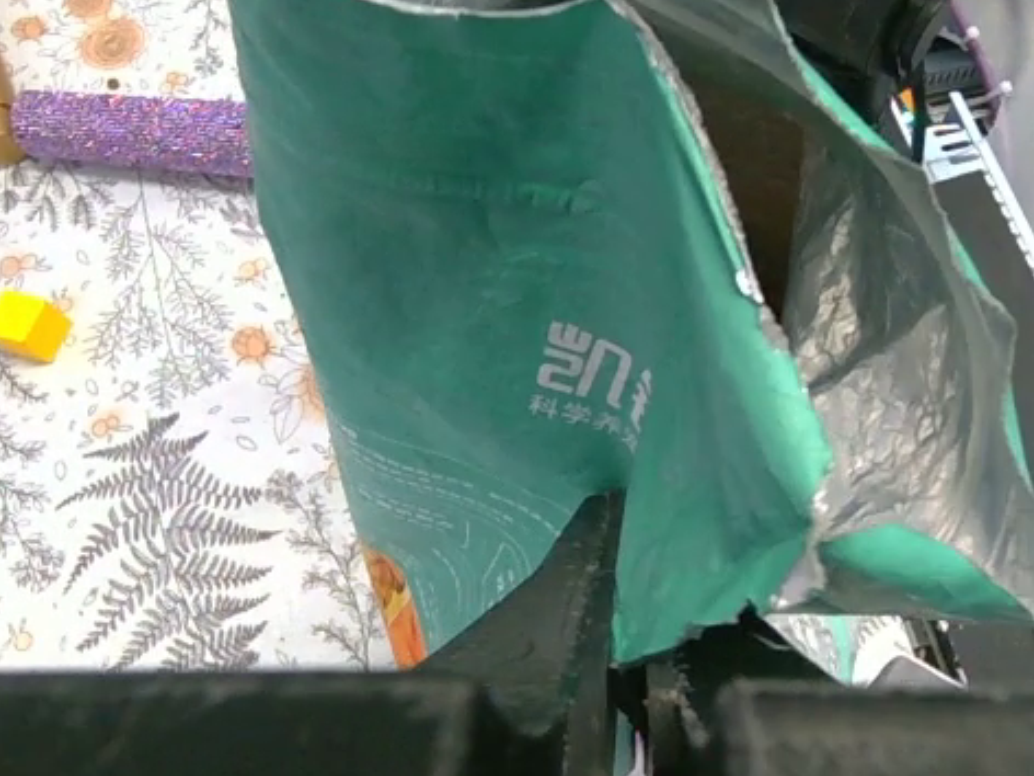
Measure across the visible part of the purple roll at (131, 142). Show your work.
Physical size: about 3.8 cm
Edge pixels: (130, 167), (134, 97)
Size in the image = sqrt((134 - 130)^2 + (167 - 97)^2) = 70 px
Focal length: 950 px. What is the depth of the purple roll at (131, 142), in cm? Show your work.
Depth = focal length * physical size / size in the image = 950 * 3.8 / 70 = 51.6 cm
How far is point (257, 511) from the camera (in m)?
0.46
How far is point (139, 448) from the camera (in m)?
0.47
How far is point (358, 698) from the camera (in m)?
0.03
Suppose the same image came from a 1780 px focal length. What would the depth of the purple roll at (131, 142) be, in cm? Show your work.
Depth = focal length * physical size / size in the image = 1780 * 3.8 / 70 = 96.6 cm
